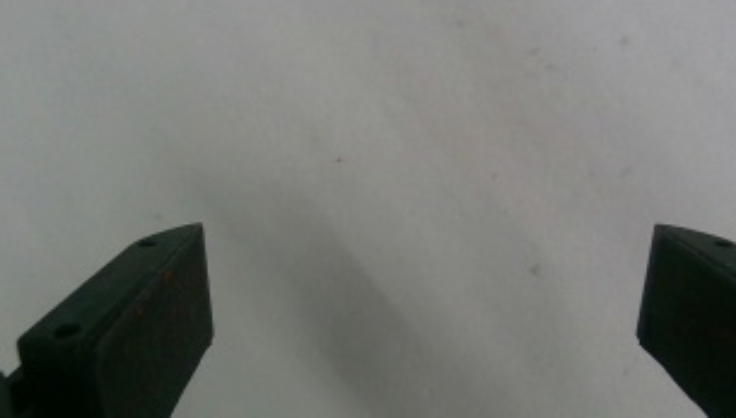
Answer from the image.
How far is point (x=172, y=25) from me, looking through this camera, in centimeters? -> About 14.5 centimeters.
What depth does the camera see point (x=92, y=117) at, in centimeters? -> About 14.5 centimeters.
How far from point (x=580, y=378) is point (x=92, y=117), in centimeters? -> About 15.0 centimeters.
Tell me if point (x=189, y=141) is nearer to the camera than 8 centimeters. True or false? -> False.
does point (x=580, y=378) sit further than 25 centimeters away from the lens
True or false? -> False.
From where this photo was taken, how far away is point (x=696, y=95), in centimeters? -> About 13.9 centimeters.
